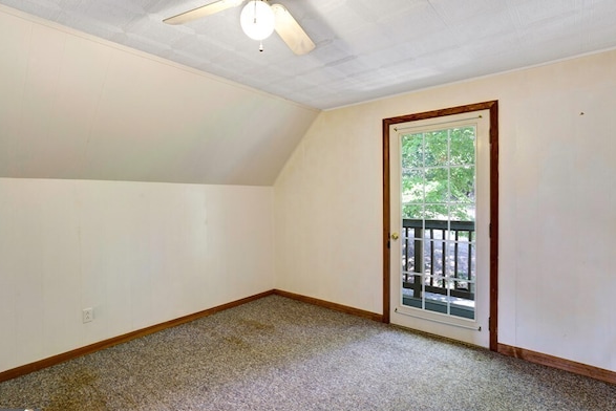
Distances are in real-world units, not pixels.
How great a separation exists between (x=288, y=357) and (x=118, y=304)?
1.64m

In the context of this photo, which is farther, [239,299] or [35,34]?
[239,299]

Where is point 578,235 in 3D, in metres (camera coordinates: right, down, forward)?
(2.02, 0.22, 2.41)

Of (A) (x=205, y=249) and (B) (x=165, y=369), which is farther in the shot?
(A) (x=205, y=249)

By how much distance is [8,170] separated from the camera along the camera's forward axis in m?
2.38

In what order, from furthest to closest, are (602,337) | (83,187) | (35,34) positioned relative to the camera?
(83,187), (602,337), (35,34)

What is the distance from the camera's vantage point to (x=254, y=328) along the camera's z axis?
130 inches

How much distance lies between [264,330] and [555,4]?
3.29 metres

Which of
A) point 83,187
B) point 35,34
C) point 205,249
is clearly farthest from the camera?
point 205,249

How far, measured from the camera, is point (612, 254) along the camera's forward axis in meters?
2.30

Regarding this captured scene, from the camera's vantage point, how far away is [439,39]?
7.05 ft

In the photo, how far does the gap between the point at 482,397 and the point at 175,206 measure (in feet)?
10.3

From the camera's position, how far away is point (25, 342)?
2477mm

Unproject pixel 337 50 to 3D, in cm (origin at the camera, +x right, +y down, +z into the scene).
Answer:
(21, -108, 229)

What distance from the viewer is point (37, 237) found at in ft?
8.34

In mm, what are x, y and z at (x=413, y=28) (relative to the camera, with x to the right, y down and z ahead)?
(653, -1089, 2008)

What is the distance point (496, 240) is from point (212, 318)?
2949 millimetres

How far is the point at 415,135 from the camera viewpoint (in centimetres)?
322

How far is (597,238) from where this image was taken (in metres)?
2.35

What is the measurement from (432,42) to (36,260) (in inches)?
131

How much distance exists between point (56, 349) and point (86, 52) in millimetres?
2284

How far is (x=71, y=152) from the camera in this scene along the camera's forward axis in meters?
2.54

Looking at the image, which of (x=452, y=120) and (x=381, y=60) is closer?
(x=381, y=60)
